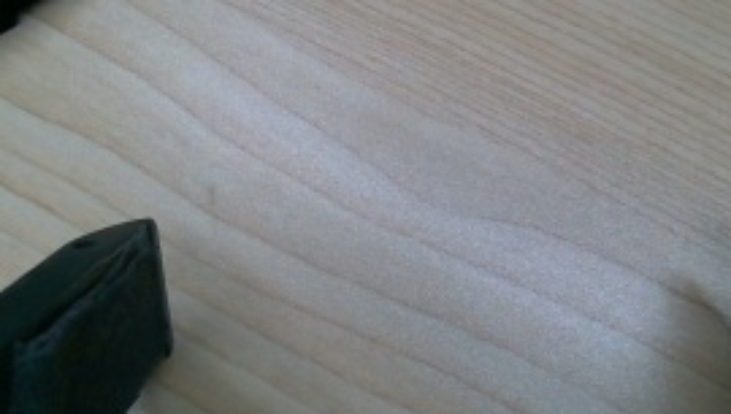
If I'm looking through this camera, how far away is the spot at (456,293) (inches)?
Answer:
4.0 inches, roughly.
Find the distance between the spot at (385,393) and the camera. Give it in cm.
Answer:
Looks like 9.4 centimeters.
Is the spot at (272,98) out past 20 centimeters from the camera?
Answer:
no
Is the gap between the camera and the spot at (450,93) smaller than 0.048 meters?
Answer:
no
